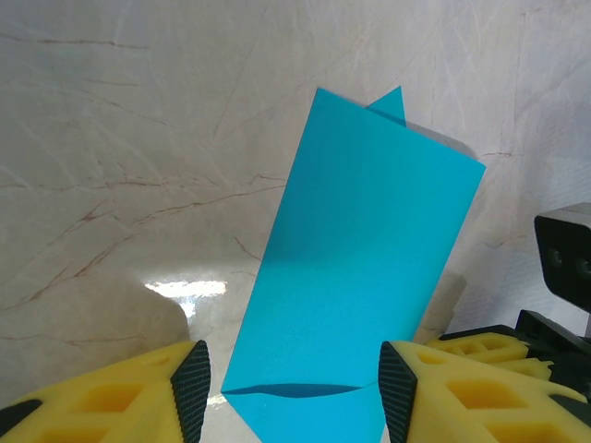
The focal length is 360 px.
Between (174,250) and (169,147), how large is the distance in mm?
24

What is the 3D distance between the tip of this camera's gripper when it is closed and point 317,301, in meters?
0.031

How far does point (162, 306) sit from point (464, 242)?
0.461 feet

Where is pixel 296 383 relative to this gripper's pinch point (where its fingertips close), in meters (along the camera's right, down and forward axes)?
(0.002, 0.023, 0.038)

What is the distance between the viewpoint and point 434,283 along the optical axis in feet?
0.542

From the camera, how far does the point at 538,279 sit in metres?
0.259

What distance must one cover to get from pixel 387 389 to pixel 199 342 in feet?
0.152

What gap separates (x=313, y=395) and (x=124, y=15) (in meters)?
0.134

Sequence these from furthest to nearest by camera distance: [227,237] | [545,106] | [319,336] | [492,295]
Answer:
1. [492,295]
2. [545,106]
3. [319,336]
4. [227,237]

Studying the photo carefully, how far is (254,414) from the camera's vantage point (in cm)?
12.3

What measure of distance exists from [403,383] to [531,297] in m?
0.244

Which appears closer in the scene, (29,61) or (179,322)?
(29,61)

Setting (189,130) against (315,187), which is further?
(315,187)

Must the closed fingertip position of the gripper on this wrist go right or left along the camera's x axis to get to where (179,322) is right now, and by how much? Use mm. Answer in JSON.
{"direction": "left", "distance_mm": 29}

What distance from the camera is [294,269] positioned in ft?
0.362

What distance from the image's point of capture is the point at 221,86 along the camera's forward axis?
0.256ft

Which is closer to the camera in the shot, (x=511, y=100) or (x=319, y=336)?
(x=319, y=336)

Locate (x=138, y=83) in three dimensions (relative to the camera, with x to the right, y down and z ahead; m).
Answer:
(-0.029, -0.027, 0.069)

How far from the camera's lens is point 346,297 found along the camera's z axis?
0.427 feet

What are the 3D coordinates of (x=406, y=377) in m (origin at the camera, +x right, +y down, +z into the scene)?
(0.023, 0.031, 0.073)

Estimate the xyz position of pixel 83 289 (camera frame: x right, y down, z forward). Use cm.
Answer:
(-4.4, 1.4, 7.6)

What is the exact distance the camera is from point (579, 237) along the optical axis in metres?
0.155

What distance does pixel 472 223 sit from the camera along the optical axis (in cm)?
16.8

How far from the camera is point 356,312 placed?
0.448ft

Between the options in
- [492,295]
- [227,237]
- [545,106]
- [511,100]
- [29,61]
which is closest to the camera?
[29,61]

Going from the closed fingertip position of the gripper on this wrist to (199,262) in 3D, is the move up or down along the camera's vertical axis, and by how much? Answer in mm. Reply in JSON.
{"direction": "up", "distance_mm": 25}

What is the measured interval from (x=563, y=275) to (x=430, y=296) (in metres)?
0.066
